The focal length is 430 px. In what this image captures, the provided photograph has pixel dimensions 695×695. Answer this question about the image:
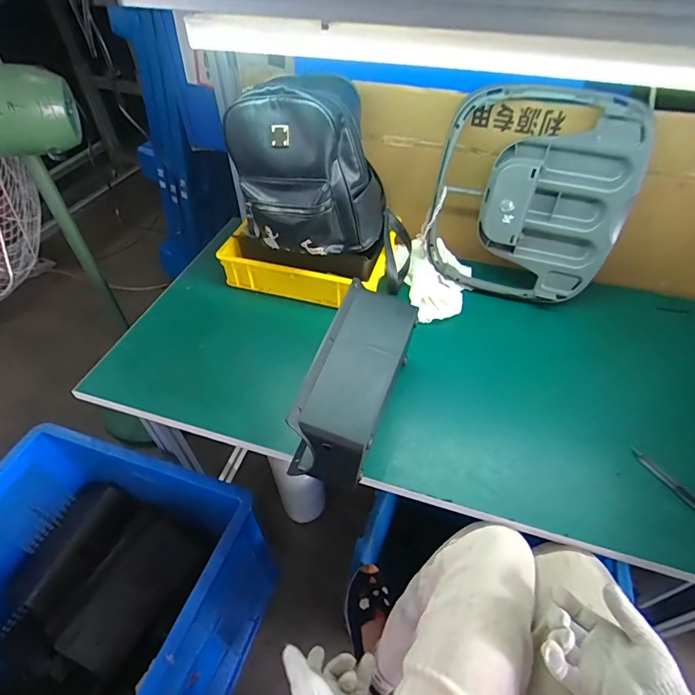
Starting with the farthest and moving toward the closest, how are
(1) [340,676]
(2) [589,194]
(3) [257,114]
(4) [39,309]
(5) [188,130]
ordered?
(4) [39,309], (5) [188,130], (2) [589,194], (3) [257,114], (1) [340,676]

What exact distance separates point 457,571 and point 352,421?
0.242 m

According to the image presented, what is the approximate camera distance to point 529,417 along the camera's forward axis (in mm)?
1092

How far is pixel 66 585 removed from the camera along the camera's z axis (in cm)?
99.6

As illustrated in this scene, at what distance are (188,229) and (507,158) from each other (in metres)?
1.298

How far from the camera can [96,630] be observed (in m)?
0.878

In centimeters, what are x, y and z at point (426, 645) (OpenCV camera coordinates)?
(9.5, 35.7, 51.9)

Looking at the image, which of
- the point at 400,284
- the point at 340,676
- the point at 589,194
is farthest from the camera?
the point at 400,284

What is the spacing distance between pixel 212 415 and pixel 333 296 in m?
0.332

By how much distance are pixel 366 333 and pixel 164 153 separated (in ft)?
4.261

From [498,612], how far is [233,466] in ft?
3.180

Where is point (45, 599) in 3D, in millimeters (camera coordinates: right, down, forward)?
(-663, 553, 951)

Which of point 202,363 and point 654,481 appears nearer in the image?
point 654,481

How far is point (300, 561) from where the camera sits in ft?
3.978

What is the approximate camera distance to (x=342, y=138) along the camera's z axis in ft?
2.309

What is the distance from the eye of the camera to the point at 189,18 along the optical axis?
1.863ft

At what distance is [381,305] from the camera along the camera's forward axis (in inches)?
27.38

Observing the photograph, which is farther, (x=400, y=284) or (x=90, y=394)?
(x=400, y=284)

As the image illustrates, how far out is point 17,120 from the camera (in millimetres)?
765

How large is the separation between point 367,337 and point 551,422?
0.655m

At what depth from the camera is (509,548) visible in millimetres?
583

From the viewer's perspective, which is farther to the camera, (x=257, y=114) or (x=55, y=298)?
(x=55, y=298)

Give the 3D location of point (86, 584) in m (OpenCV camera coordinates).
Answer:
(-0.620, 0.564, 1.029)
